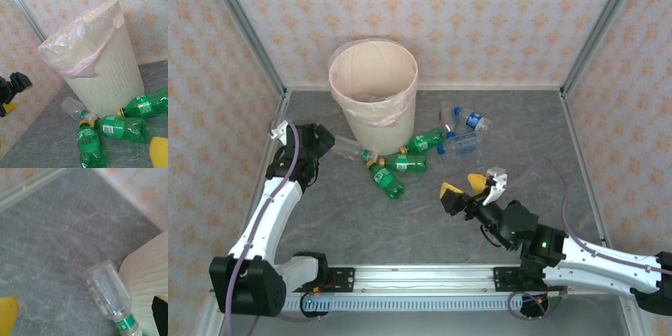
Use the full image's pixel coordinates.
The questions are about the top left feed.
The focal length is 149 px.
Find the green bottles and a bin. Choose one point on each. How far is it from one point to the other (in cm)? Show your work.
Green bottles: at (90, 148), depth ≈ 36.6 cm
Bin: at (100, 70), depth ≈ 38.2 cm
Gap in the image plane ≈ 19.6 cm
Depth gap = 38.2 - 36.6 = 1.6 cm
Total distance = sqrt(gap in the image plane^2 + depth gap^2) = sqrt(19.6^2 + 1.6^2) = 19.7 cm
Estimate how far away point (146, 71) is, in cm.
58.7
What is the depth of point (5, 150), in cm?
71.4
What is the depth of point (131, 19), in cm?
59.5
